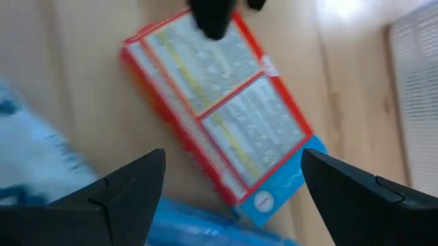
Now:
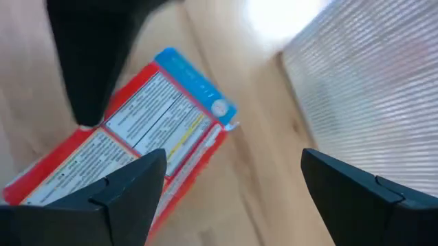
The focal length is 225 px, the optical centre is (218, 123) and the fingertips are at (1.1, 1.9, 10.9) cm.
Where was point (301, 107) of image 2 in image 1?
[397, 86]
